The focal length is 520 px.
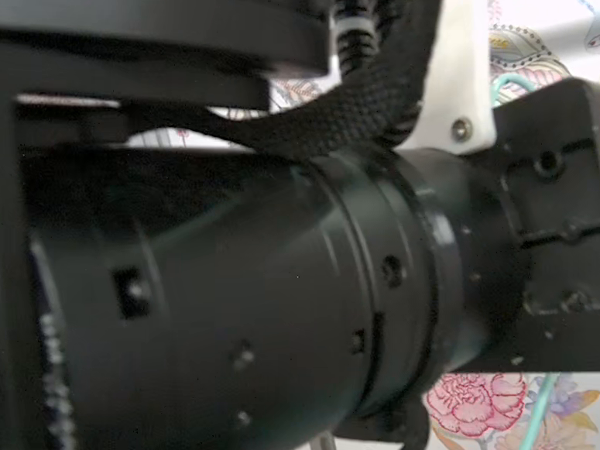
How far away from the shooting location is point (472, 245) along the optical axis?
10.9cm

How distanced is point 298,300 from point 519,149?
7.5 cm

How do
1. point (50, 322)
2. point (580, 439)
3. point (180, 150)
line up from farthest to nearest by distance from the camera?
point (580, 439) → point (180, 150) → point (50, 322)

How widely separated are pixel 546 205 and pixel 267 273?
0.078 m

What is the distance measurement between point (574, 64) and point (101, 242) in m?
0.564

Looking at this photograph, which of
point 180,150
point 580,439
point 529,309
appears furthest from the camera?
point 580,439

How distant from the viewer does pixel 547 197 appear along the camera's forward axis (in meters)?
0.120

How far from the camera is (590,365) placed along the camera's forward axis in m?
0.111

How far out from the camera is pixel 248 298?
7.5 cm

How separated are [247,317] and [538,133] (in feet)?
0.278

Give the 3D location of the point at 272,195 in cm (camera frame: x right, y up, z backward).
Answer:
(-0.4, 0.4, -8.6)

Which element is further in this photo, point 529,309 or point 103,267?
point 529,309

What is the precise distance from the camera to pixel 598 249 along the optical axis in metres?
0.111

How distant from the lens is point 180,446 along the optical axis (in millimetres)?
71

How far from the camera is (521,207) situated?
0.125 meters

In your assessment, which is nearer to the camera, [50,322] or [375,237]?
[50,322]

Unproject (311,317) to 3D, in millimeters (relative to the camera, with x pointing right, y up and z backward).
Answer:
(2, -13, -81)

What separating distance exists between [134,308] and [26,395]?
0.015 metres

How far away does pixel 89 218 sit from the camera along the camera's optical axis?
0.228ft

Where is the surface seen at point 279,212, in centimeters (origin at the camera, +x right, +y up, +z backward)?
(-0.3, 0.2, -8.4)

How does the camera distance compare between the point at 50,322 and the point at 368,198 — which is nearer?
the point at 50,322

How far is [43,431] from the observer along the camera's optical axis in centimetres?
6.8

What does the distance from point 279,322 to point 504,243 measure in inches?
2.63
